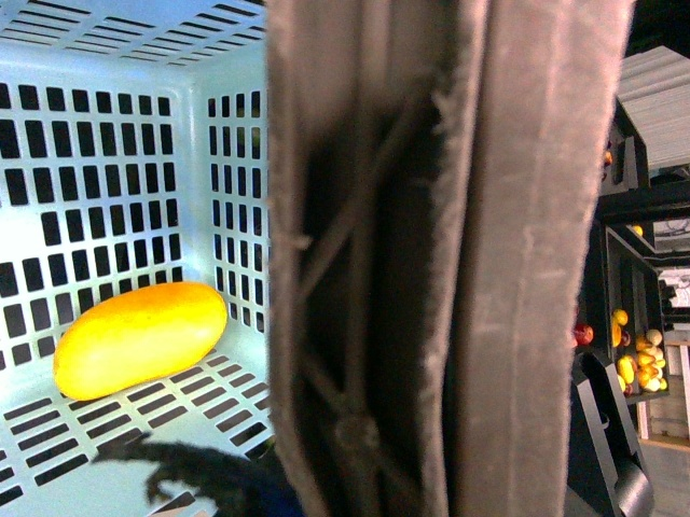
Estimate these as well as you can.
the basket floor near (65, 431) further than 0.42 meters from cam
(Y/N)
N
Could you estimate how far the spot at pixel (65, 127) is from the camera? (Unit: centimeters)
26.6
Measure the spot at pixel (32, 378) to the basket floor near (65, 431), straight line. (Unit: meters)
0.053
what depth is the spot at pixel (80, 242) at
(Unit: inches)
11.3
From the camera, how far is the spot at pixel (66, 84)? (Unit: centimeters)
25.9
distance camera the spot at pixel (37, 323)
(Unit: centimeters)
28.1
